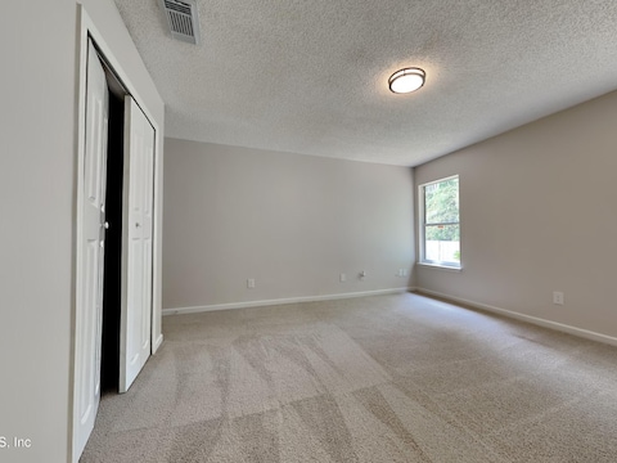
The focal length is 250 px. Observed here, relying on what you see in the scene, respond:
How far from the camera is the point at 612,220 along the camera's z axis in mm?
2056

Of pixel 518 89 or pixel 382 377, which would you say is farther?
pixel 518 89

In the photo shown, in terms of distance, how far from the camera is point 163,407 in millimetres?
1484

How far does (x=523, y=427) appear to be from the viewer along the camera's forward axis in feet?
3.98

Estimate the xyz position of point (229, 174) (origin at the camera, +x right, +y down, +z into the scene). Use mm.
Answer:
(-1056, -784, 3494)

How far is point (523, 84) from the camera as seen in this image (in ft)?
6.44

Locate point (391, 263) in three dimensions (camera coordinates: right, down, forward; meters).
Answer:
(1.47, 0.55, 4.23)

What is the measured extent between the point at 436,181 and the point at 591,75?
86.1 inches

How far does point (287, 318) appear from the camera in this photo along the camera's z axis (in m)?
2.99

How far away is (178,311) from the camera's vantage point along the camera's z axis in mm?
3246

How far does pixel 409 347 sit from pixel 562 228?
204 cm

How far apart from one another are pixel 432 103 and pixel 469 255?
220 cm

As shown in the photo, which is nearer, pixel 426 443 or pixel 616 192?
pixel 426 443

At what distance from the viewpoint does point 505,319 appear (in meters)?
2.76

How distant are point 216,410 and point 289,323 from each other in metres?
1.41

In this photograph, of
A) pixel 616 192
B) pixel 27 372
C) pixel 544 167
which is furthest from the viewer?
pixel 544 167

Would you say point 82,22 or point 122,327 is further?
point 122,327

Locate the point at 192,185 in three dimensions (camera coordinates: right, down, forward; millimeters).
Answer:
(-1484, -592, 3341)

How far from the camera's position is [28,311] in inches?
31.5

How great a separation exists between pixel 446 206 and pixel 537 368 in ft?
8.59

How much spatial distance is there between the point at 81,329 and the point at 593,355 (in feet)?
11.2

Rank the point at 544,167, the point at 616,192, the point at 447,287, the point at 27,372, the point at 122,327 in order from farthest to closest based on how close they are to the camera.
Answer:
1. the point at 447,287
2. the point at 544,167
3. the point at 616,192
4. the point at 122,327
5. the point at 27,372

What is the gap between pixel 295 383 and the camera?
1.67 metres
